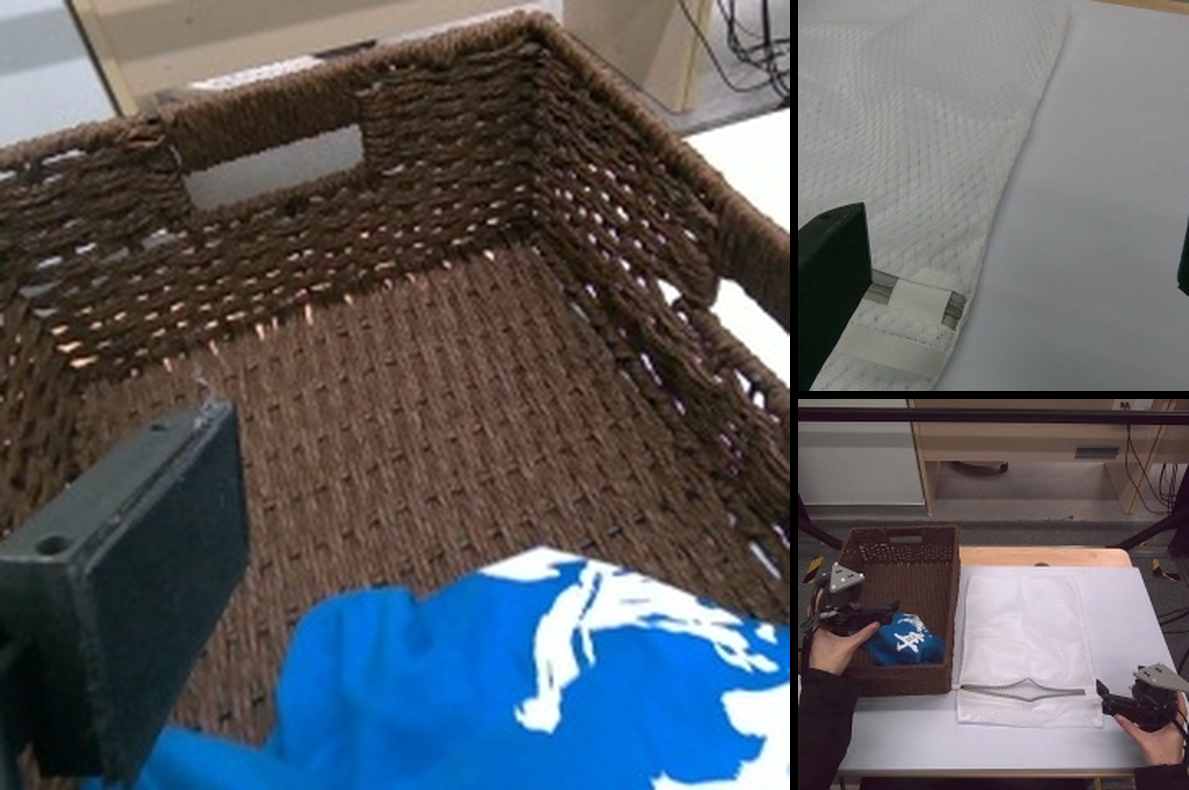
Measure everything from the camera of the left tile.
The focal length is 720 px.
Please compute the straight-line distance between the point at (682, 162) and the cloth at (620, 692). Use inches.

7.2 in

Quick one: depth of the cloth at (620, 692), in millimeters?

167 mm

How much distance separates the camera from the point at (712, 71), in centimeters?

161.8 cm

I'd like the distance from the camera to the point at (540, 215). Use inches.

14.8 in

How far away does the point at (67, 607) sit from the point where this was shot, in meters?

0.065 m

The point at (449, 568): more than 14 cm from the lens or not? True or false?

true

